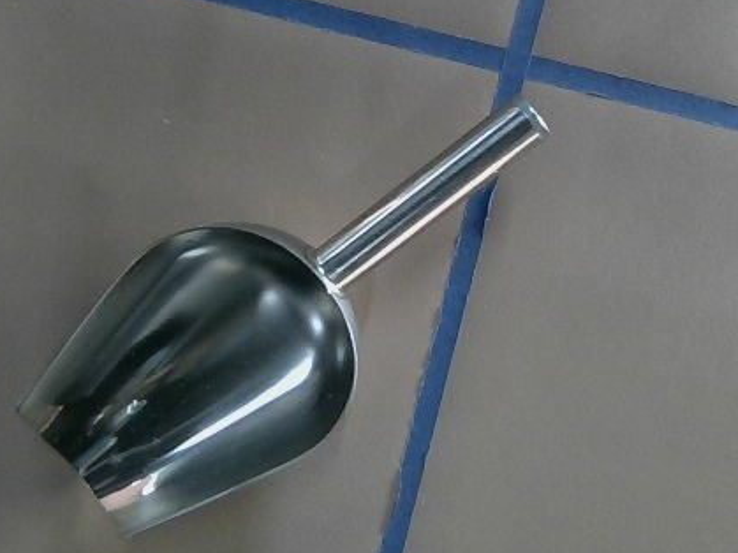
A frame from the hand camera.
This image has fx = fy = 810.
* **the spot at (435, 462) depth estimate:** 35.0cm
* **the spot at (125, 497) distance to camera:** 34.1cm
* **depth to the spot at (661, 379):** 34.1cm
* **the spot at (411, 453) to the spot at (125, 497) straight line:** 11.8cm
